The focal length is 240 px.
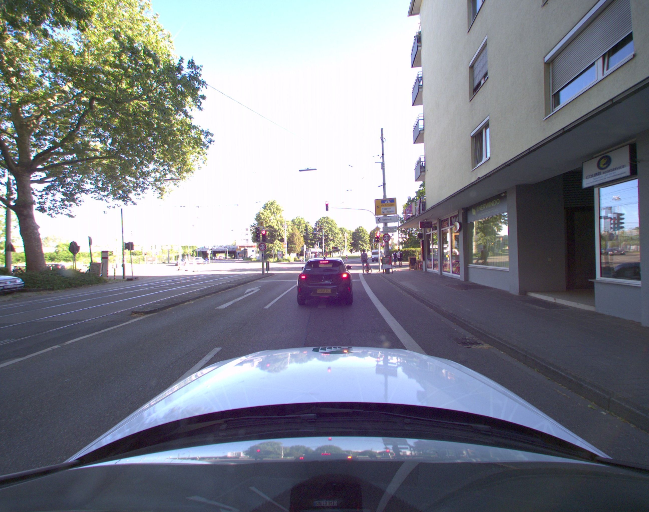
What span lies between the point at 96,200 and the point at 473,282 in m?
31.4

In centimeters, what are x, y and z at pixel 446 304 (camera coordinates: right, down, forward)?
(315, 132, 653)

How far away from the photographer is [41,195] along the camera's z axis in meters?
17.1

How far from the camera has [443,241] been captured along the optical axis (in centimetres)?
1356

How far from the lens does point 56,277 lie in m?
13.8

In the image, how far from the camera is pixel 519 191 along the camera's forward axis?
7.02m

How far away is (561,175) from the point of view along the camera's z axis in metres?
6.89

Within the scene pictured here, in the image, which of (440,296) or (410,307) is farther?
(440,296)

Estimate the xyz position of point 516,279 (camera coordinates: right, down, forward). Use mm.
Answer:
(5505, 714, 7114)

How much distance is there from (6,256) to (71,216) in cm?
809

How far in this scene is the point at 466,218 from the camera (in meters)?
10.5

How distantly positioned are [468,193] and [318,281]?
557 cm

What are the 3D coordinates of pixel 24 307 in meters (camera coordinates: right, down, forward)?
(-9.99, 1.72, 7.97)

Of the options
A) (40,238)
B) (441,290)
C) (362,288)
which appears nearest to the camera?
(441,290)

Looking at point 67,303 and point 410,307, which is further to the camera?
point 67,303

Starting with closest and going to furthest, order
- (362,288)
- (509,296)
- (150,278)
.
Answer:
(509,296) < (362,288) < (150,278)

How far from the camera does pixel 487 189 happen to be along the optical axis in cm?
754

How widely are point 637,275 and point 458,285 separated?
5.26 m

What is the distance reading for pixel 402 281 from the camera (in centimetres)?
1187

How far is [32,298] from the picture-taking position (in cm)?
1086

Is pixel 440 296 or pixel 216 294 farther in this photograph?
pixel 216 294

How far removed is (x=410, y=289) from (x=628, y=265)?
5593mm

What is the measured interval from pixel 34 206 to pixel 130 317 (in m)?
16.2
